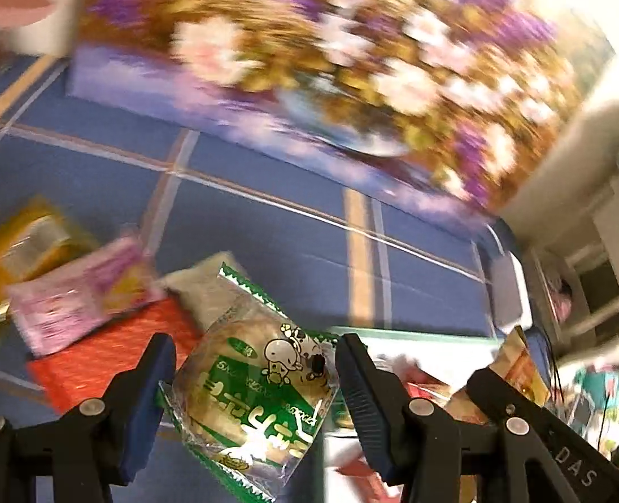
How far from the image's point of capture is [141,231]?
266 mm

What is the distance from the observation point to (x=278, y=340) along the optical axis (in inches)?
4.15

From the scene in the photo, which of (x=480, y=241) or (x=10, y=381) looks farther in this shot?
(x=480, y=241)

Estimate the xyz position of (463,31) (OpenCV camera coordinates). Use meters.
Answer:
(0.170, -0.223, 0.283)

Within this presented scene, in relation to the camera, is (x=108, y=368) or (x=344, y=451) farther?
(x=344, y=451)

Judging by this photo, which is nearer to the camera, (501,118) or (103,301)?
(103,301)

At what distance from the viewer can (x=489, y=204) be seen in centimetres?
45.3

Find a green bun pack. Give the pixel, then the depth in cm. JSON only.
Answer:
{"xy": [254, 392], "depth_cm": 9.5}

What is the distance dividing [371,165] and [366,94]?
0.090 metres

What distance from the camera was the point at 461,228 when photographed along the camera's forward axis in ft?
1.588

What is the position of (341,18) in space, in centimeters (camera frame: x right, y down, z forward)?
(3.9, -22.0, 27.6)

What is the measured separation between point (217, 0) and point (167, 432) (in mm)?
365

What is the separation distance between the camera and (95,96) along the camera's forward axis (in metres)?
0.302

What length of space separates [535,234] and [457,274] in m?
0.368

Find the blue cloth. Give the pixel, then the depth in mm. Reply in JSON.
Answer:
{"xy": [266, 226], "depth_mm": 331}

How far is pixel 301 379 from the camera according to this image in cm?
10.4

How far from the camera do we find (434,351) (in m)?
0.352

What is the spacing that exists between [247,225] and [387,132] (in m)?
0.190

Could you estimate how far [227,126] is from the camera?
1.158 feet
